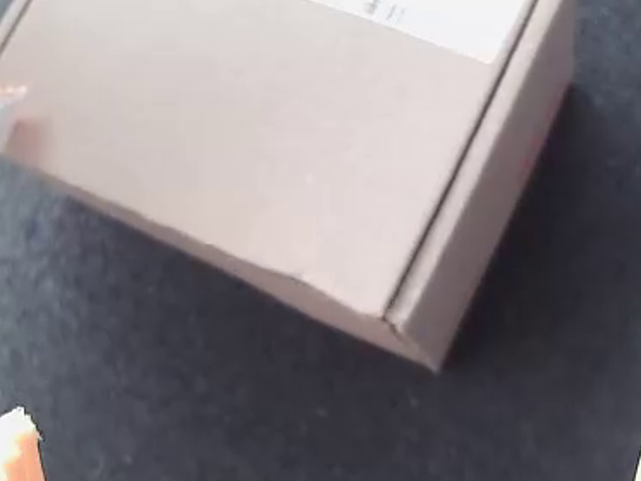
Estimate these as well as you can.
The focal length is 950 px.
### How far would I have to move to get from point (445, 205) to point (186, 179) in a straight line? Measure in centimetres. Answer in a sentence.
The actual distance between point (445, 205) and point (186, 179) is close to 7.6 cm.

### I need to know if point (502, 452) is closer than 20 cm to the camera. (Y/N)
N

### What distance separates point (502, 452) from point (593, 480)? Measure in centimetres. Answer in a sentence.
In the real scene, point (502, 452) and point (593, 480) are separated by 3.4 cm, point to point.

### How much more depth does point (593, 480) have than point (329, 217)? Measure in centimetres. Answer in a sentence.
Along the viewing axis, point (593, 480) lies beyond point (329, 217) by 5.0 cm.

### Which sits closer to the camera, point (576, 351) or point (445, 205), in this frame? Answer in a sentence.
Point (576, 351) and point (445, 205) differ in depth, and the closer of them is point (445, 205).

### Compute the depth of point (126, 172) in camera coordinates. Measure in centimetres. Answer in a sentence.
Looking through the camera, point (126, 172) is about 28.2 cm away.

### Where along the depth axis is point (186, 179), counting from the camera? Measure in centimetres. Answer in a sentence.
From the viewpoint of this photo, point (186, 179) is 27.5 cm away.

